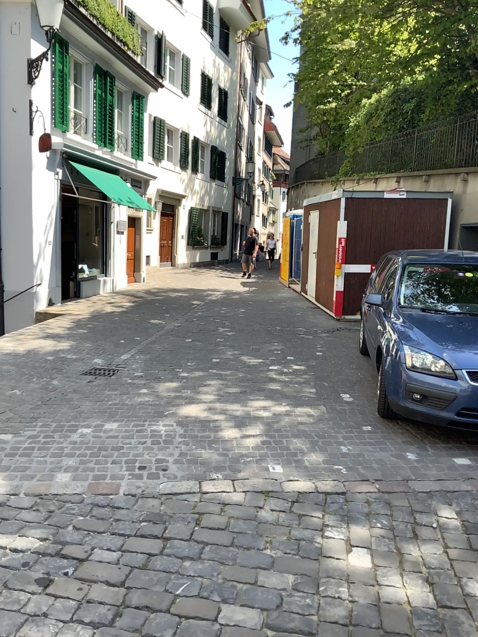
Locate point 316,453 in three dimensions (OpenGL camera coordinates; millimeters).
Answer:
(566, -1014, -3941)

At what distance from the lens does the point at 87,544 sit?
2678 millimetres

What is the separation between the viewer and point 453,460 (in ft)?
12.7

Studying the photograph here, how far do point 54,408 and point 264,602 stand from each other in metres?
2.89

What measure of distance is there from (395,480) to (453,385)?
2.84 feet

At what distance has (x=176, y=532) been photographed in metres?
2.82

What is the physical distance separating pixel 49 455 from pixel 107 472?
51cm

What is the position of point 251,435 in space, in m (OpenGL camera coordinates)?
(0.09, -0.94, -4.20)

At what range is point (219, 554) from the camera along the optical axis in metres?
2.63

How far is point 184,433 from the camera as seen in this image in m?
4.19

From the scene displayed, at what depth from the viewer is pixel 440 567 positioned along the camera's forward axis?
2604 mm

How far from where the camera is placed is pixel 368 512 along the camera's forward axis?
10.2 ft

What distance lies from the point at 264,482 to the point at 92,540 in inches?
46.1

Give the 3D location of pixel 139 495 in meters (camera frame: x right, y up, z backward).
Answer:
(-0.61, -1.09, -3.22)

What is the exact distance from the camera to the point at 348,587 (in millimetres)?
2430

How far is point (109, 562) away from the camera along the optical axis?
2537 millimetres
